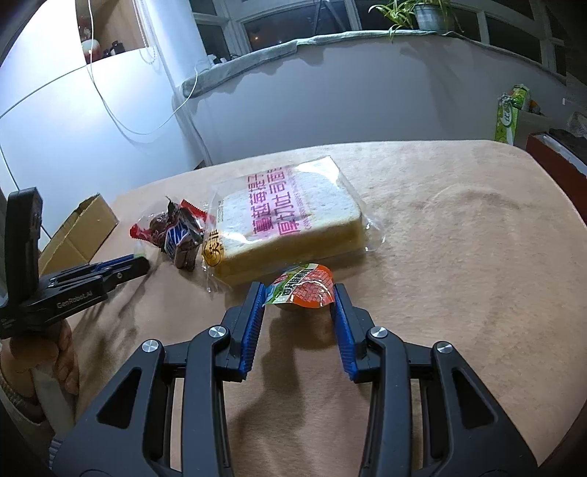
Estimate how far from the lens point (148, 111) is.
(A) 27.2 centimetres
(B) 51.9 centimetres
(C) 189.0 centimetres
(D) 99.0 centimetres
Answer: B
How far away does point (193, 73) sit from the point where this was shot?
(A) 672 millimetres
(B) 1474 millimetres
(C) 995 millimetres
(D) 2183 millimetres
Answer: A
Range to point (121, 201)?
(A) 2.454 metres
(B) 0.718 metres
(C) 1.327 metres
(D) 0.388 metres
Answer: D
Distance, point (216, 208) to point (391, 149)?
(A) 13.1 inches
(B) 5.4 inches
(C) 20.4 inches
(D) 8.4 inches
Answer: D
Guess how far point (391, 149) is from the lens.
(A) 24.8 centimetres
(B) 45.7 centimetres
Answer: A
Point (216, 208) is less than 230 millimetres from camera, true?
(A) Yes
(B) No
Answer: A
